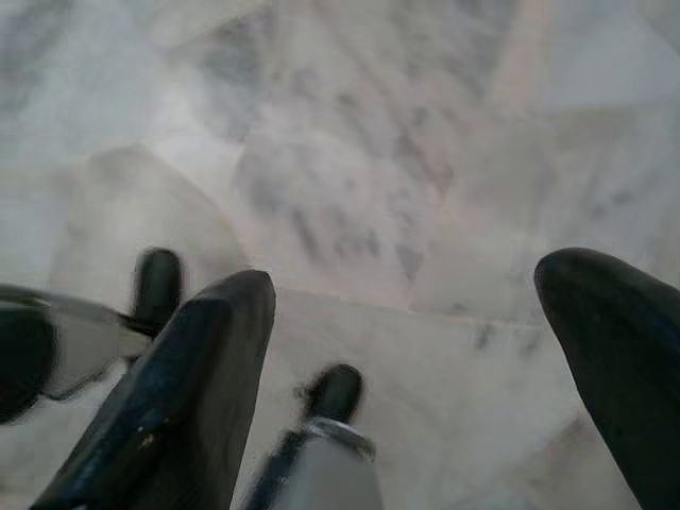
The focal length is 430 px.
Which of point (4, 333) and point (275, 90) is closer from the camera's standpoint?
point (4, 333)

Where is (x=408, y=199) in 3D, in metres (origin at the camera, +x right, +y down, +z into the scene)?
(0.104, -0.076, 0.643)

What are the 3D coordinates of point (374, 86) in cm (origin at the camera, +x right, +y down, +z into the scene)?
(5.3, -24.6, 64.4)

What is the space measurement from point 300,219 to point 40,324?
1.233ft

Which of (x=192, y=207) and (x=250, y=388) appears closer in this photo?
(x=250, y=388)

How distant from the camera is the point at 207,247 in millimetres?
654

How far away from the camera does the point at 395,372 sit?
644 mm

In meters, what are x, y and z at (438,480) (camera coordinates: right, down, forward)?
(0.150, 0.351, 0.643)

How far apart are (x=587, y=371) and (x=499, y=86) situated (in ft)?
2.114

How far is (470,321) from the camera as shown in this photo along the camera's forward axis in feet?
2.098

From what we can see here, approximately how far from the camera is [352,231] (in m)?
0.646

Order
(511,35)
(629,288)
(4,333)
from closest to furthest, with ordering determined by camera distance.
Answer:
(629,288) → (4,333) → (511,35)

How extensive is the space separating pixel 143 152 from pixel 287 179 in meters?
0.227

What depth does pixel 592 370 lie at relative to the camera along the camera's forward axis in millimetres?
81

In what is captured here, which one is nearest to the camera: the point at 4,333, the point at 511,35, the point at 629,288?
the point at 629,288

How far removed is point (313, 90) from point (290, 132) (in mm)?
72

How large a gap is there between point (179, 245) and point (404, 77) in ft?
1.407

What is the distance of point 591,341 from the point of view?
0.079 meters

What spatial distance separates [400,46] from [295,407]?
571 mm

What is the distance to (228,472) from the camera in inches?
2.96

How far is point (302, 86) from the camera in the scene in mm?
648

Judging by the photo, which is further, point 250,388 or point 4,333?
point 4,333

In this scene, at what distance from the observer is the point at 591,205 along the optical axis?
0.633m
